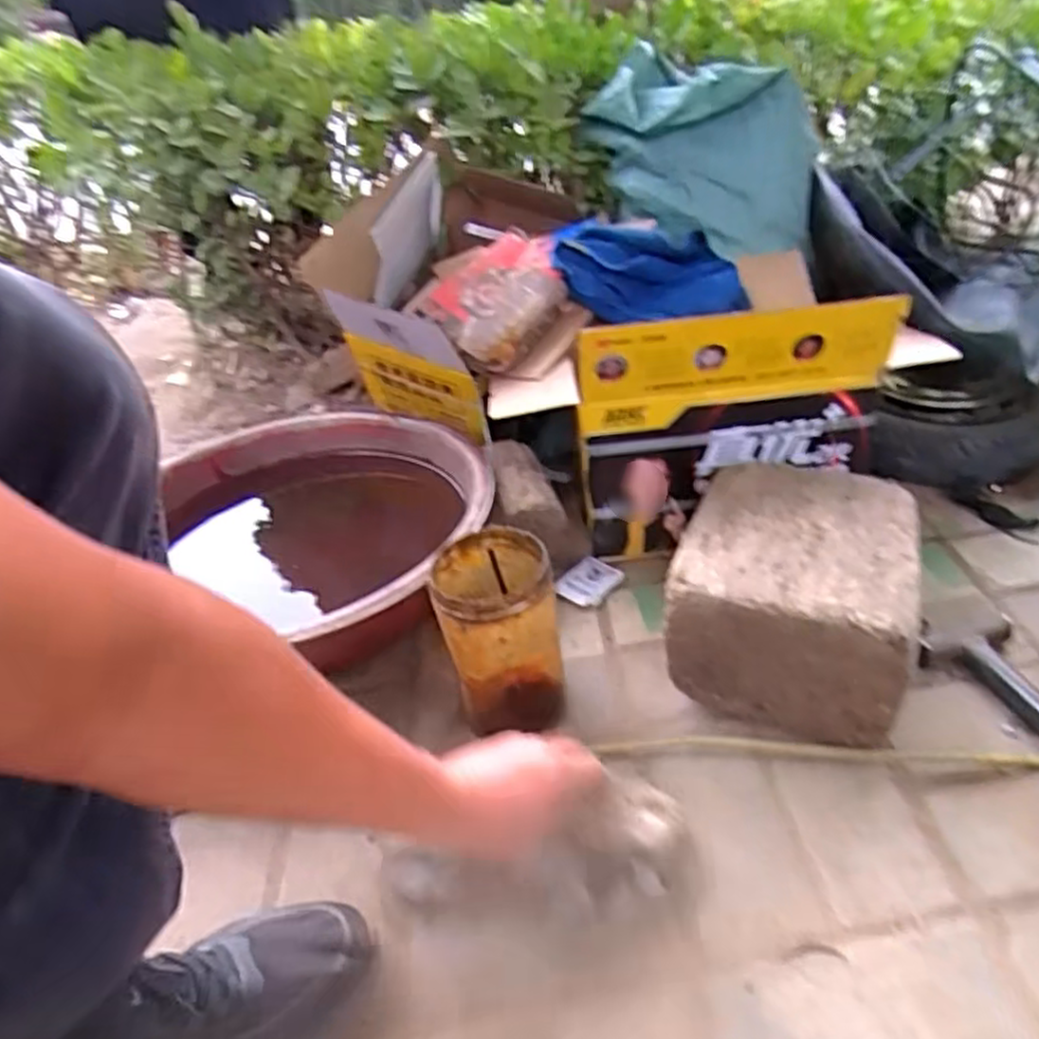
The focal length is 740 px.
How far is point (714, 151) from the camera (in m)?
0.894
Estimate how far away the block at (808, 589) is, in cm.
68.3
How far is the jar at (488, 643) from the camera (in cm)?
64.8
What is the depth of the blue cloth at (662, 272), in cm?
88.6
